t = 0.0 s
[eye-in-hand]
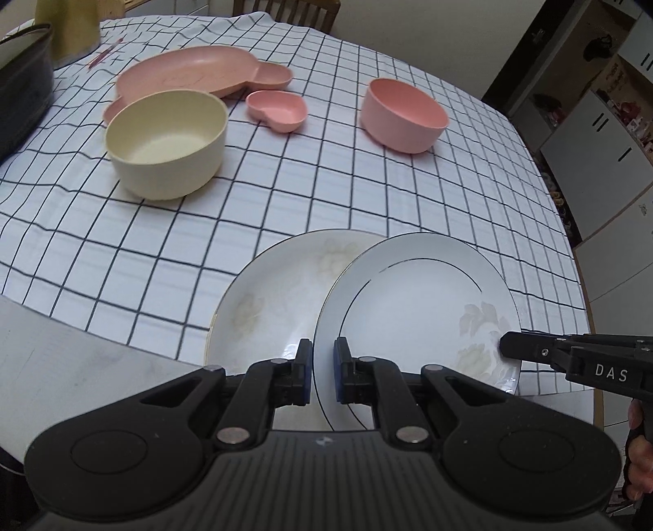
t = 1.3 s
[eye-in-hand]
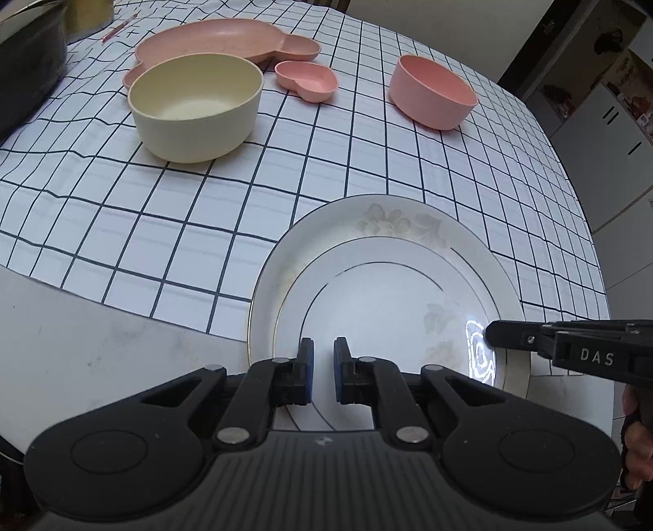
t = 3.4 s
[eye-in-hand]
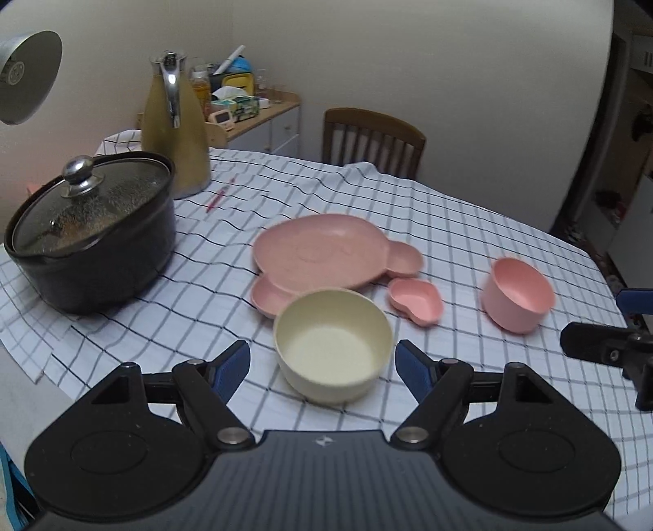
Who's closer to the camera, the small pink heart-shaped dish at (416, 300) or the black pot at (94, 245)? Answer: the black pot
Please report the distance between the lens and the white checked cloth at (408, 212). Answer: about 22.6 in
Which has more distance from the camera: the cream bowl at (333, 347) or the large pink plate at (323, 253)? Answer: the large pink plate
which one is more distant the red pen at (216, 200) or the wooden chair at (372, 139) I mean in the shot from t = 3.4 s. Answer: the wooden chair
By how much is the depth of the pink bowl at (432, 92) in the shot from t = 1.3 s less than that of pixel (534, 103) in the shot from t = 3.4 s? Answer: 24.0 in
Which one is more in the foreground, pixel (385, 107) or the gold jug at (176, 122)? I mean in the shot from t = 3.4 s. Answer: the gold jug at (176, 122)
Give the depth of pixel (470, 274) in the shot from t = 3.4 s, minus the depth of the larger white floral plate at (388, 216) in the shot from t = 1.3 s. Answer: 9.4 in
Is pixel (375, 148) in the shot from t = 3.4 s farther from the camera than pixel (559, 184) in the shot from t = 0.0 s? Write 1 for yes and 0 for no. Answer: 0
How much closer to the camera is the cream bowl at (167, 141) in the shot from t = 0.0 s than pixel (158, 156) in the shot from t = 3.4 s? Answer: 5.0 in
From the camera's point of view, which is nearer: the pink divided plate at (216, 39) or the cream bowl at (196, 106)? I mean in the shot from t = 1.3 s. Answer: the cream bowl
